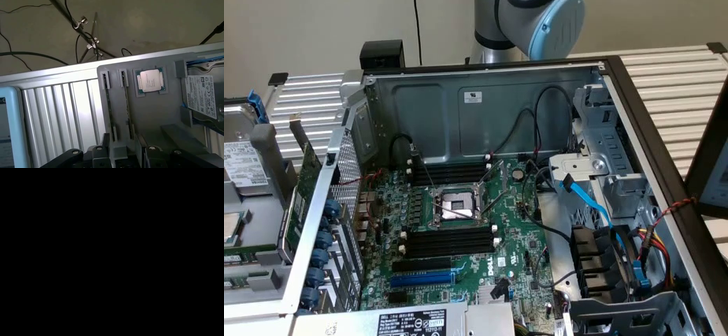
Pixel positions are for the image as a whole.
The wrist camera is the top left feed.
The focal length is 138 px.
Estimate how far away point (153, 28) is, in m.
1.116
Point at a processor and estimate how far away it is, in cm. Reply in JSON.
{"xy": [151, 81], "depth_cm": 27.1}
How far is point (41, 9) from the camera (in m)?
1.136
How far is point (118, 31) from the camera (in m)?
1.121
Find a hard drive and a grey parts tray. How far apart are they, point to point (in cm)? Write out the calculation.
Hard drive: pixel (204, 98), depth: about 20.6 cm
Grey parts tray: pixel (157, 115), depth: about 28.8 cm
Offset across the image: about 6.3 cm
Depth offset = 28.8 - 20.6 = 8.2 cm
Distance = sqrt(offset across the image^2 + depth offset^2) = sqrt(6.3^2 + 8.2^2) = 10.3 cm
